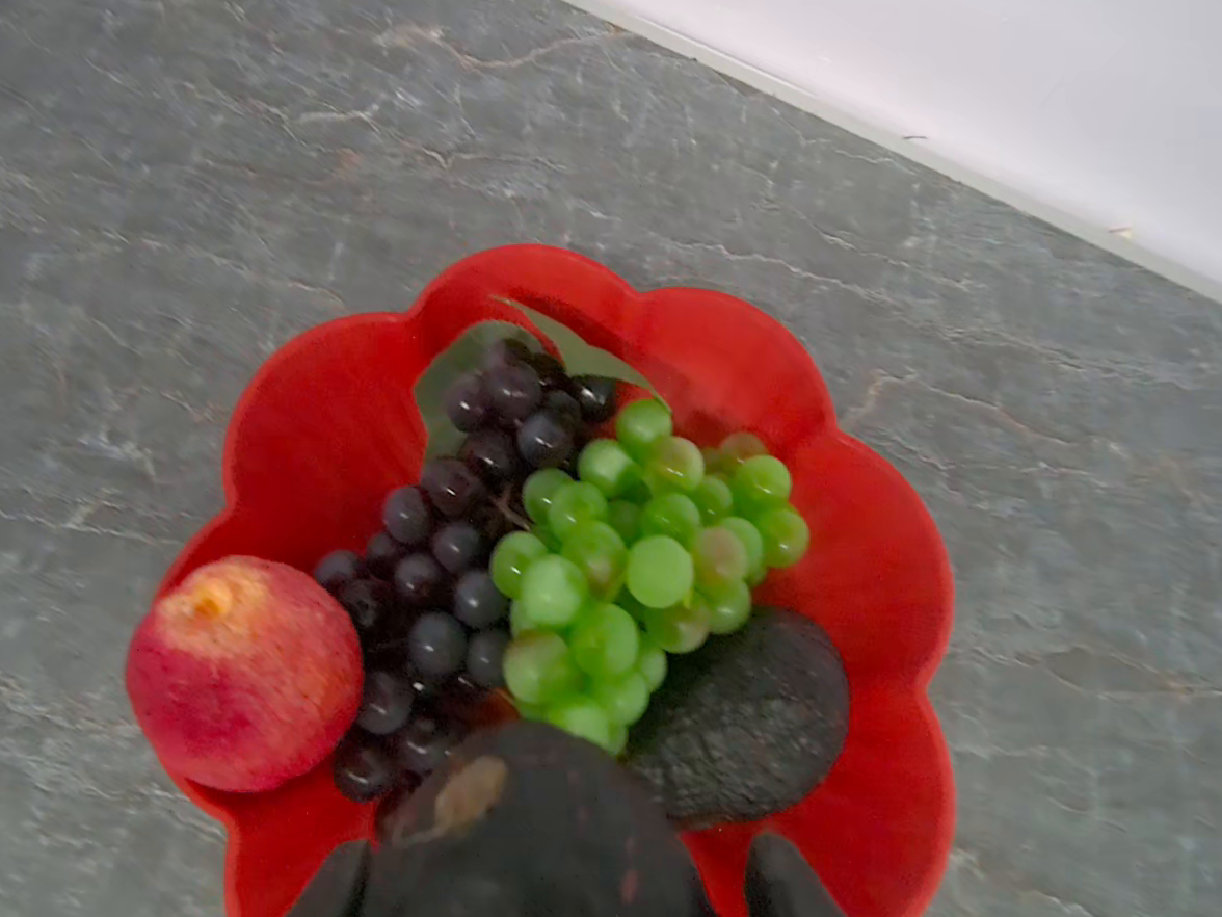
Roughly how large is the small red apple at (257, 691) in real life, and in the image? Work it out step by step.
True span ≈ 5.6 cm
Endpoints: (174, 590), (317, 763)
Span in pixels = √((317 − 174)² + (763 − 590)²) = 224 px
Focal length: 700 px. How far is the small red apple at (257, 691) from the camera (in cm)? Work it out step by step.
Depth = focal length × true span ÷ span in pixels = 700 × 5.6 ÷ 224 = 17.5 cm
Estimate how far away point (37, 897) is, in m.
0.222
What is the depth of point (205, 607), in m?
0.178
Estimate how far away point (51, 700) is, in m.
0.242
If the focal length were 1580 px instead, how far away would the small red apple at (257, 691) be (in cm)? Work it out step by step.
Depth = focal length × true span ÷ span in pixels = 1580 × 5.6 ÷ 224 = 39.5 cm
